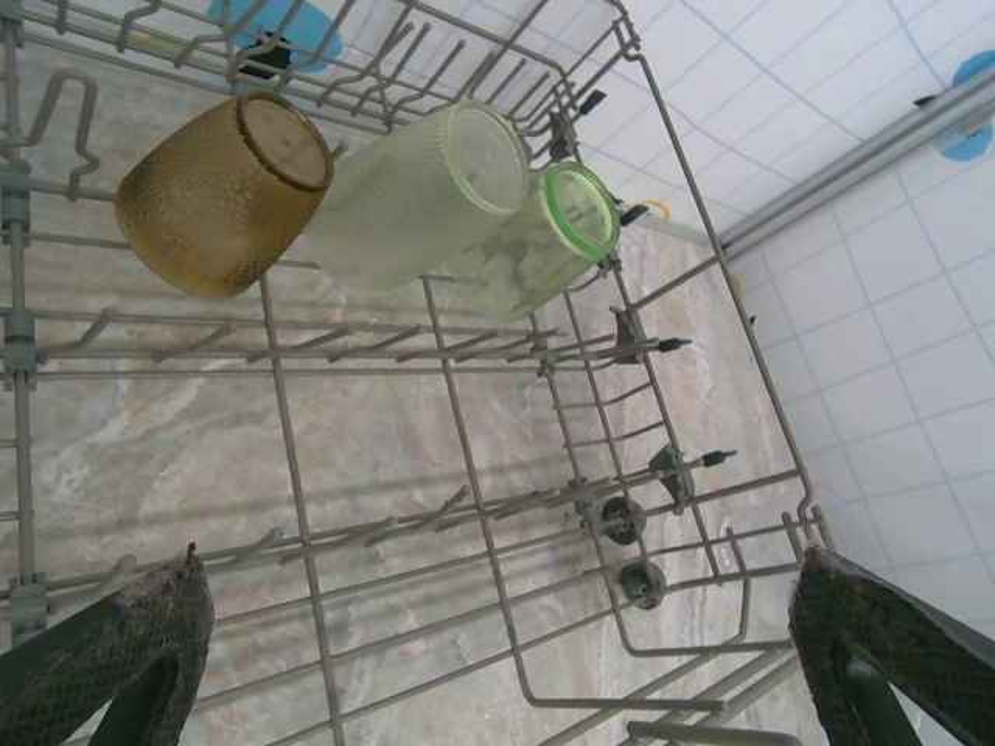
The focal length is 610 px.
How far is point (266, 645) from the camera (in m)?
0.30
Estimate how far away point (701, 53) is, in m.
0.53
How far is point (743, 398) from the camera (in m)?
0.68
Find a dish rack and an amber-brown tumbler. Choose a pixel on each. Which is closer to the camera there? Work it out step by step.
Dish rack: at (579, 532), depth ≈ 44.2 cm
Amber-brown tumbler: at (215, 202), depth ≈ 25.5 cm
Depths: 25.5 < 44.2
Closer: amber-brown tumbler
